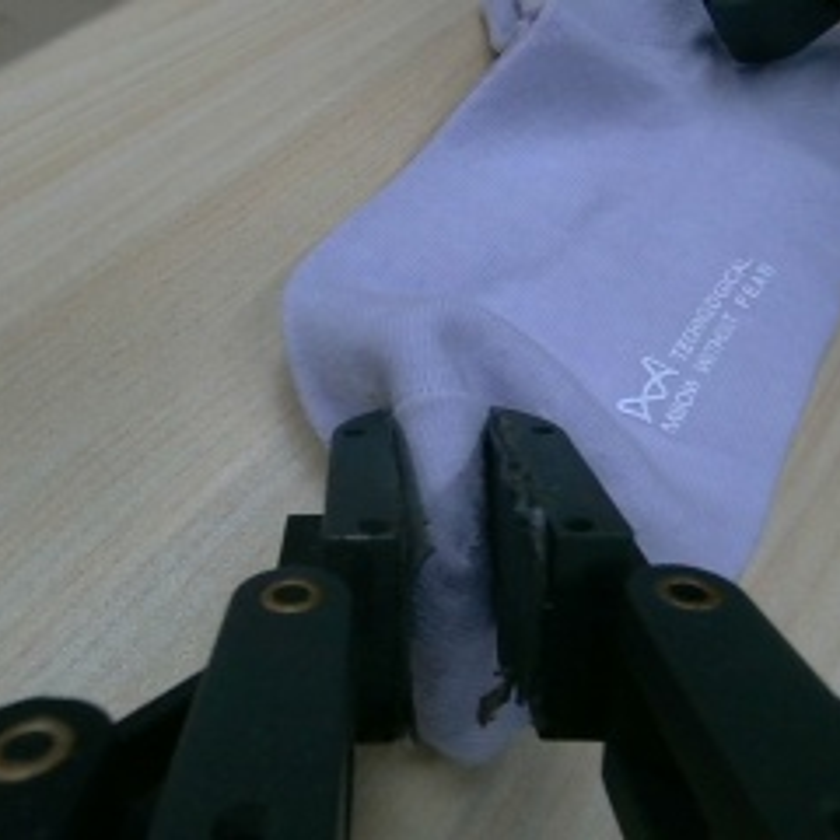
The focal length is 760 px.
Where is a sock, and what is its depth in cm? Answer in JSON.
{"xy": [589, 271], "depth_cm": 13.0}
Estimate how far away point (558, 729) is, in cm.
7.4
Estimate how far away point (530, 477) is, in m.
0.081
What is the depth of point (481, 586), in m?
0.087
